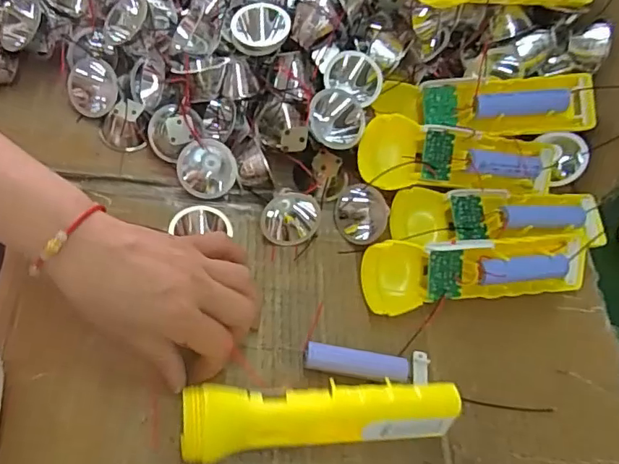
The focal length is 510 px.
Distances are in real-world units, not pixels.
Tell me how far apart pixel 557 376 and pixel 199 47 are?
0.342m

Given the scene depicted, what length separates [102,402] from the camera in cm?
30.0

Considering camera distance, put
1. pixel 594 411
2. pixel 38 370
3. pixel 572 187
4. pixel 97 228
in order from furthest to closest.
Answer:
pixel 572 187 > pixel 594 411 > pixel 38 370 > pixel 97 228

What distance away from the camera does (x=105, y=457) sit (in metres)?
0.285

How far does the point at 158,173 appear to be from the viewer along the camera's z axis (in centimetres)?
38.5

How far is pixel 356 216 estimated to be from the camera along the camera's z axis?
39.3 cm

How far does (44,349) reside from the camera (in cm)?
30.6

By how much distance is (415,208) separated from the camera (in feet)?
1.338

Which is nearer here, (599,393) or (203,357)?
(203,357)

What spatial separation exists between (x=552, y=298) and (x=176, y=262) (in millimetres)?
270

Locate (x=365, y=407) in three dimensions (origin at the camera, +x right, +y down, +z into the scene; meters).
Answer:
(0.030, 0.099, 0.294)

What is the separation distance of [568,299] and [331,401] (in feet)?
0.674

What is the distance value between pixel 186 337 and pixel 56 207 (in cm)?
10.2

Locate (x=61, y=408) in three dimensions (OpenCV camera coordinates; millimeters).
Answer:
(-155, 110, 294)

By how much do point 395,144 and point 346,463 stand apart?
22.0cm

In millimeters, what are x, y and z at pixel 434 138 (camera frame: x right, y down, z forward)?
(83, -64, 383)

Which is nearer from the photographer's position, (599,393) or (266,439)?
(266,439)

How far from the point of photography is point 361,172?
397mm

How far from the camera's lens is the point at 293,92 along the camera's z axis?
0.393 meters

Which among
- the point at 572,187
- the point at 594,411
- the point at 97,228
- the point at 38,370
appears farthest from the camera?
the point at 572,187

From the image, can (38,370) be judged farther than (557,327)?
No

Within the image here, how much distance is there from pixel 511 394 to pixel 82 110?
0.368 metres

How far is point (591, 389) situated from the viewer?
1.200 feet
